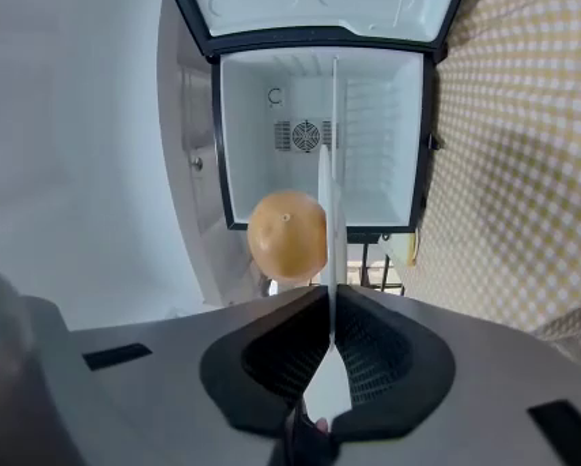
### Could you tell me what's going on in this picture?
A gripper is in front of an open, empty-looking fridge-like box with a white interior, with a round orange object nearby and a checkered cloth to one side.

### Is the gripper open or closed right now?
The gripper looks closed, with its fingers together in the middle.

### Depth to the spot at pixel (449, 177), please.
around 30.4 cm

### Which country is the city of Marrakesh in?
Morocco

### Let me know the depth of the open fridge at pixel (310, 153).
around 59.9 cm

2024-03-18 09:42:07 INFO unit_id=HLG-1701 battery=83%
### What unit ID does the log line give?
HLG-1701

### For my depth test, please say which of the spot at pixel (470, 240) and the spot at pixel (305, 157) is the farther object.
the spot at pixel (305, 157)

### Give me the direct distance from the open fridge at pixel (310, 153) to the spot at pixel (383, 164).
around 22.9 cm

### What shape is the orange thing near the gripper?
It is round, like a ball.

